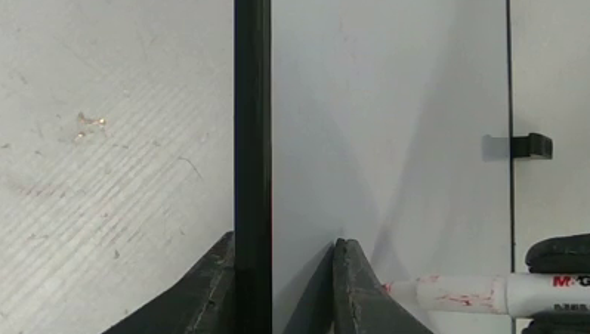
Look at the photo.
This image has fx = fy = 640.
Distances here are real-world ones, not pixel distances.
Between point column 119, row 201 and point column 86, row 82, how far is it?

approximately 6.9 cm

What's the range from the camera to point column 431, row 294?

approximately 15.5 cm

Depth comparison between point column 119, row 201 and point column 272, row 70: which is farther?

point column 119, row 201

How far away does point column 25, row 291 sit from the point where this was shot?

approximately 35.3 cm

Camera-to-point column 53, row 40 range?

approximately 35.9 cm

